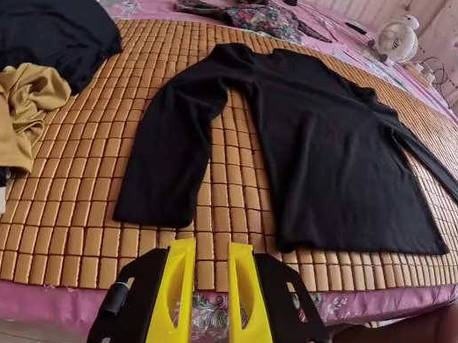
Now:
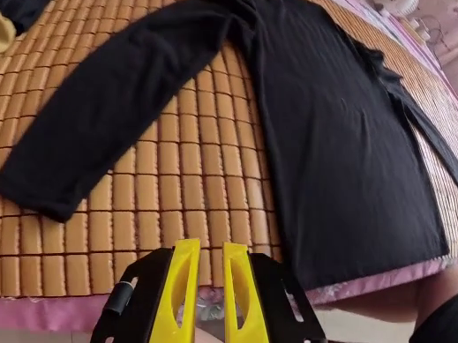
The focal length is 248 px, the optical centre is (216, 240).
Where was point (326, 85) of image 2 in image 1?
[322, 131]
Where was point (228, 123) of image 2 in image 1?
[234, 165]
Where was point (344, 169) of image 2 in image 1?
[338, 200]
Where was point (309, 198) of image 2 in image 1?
[303, 224]
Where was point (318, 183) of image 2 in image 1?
[312, 212]
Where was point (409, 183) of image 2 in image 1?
[409, 211]
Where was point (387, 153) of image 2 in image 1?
[385, 185]
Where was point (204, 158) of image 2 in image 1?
[214, 193]
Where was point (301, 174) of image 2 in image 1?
[296, 204]
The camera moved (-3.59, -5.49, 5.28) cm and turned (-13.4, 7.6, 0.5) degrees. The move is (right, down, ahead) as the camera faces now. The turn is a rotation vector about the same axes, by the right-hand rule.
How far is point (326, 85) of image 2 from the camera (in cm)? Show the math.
Same point in image 1: (322, 131)
Lens distortion: too large to triangulate
Estimated depth ≈ 36.2 cm
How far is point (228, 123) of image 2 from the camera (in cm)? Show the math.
Same point in image 1: (234, 165)
Lens distortion: too large to triangulate
Estimated depth ≈ 28.3 cm
